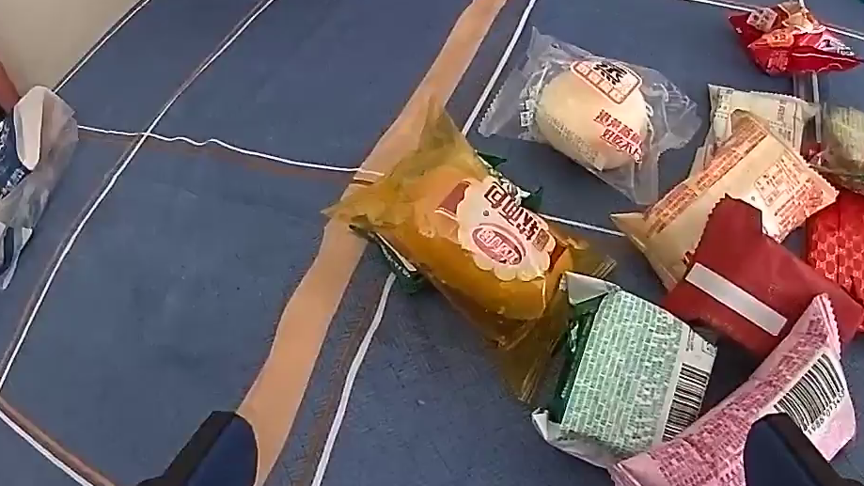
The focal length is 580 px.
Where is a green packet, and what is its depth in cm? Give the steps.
Position in the image: (632, 378)
Edge pixels: (602, 467), (648, 301)
Size in pixels = √((648 − 602)² + (467 − 301)²) = 172 px
Physical size ≈ 6.3 cm
Depth = focal length × physical size ÷ size in pixels = 580 × 6.3 ÷ 172 = 21.2 cm
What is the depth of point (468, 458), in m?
0.215
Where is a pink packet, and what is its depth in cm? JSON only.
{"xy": [726, 481], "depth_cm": 15.5}
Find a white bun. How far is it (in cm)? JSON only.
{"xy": [587, 122], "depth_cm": 25.9}
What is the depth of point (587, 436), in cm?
18.8
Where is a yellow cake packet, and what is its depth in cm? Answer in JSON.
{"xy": [491, 246], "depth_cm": 20.8}
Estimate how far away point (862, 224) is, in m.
0.248
